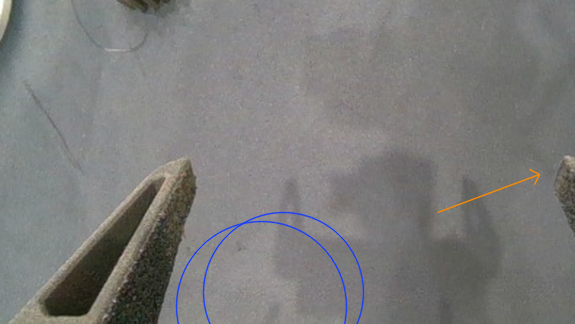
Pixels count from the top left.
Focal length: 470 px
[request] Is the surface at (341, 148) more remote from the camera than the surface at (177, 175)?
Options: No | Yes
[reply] Yes
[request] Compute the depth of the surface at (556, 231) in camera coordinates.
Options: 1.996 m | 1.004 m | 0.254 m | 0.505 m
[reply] 0.254 m
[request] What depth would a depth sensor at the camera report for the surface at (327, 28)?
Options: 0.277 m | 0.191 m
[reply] 0.277 m
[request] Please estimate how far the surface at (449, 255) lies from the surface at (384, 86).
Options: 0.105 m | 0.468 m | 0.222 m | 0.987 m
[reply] 0.105 m
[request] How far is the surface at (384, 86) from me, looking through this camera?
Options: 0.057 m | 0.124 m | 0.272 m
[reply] 0.272 m
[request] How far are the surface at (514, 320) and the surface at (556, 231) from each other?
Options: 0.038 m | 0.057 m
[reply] 0.057 m
